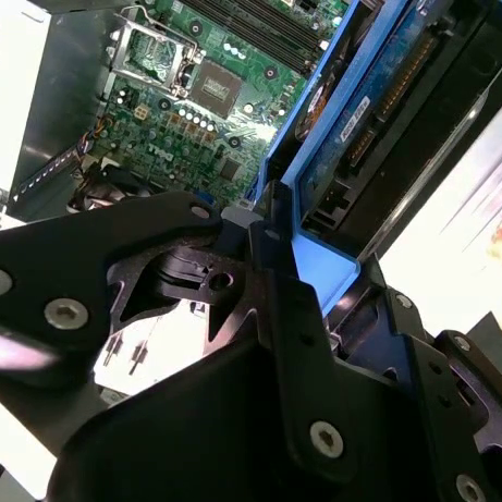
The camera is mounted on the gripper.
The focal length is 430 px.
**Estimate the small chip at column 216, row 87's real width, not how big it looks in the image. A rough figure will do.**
About 4 centimetres.

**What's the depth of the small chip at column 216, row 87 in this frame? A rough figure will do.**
About 40 centimetres.

